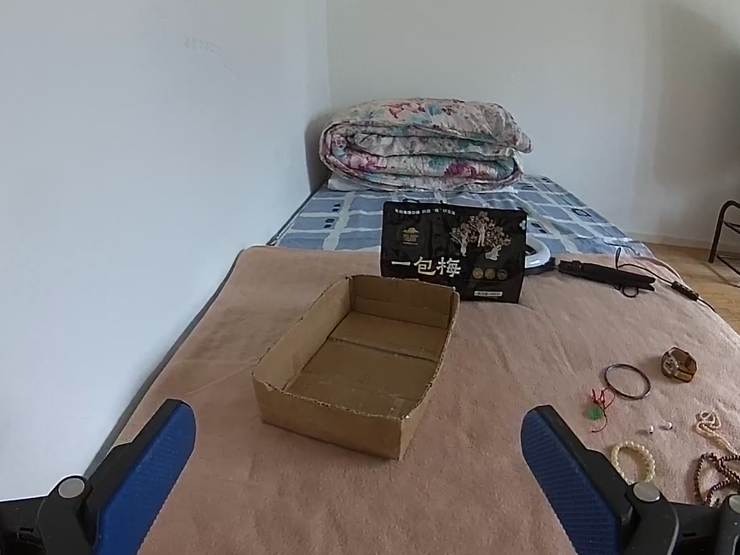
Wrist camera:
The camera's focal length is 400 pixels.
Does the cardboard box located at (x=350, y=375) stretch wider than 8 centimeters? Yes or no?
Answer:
yes
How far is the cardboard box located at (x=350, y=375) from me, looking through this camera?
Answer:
around 0.47 meters
